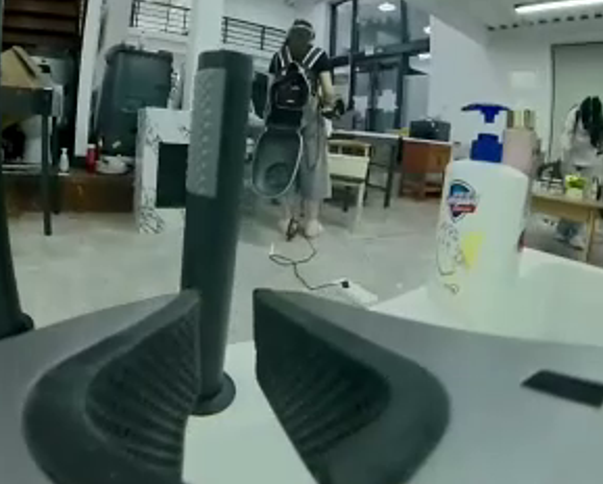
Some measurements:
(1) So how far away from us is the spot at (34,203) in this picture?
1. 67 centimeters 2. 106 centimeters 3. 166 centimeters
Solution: 3
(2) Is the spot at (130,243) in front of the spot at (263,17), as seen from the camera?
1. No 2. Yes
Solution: 2
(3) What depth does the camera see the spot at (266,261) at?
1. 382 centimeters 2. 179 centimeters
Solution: 2
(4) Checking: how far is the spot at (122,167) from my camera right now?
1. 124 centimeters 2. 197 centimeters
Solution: 2
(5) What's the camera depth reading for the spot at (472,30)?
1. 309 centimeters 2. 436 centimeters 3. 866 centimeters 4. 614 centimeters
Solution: 2
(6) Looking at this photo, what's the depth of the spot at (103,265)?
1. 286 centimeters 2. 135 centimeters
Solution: 2
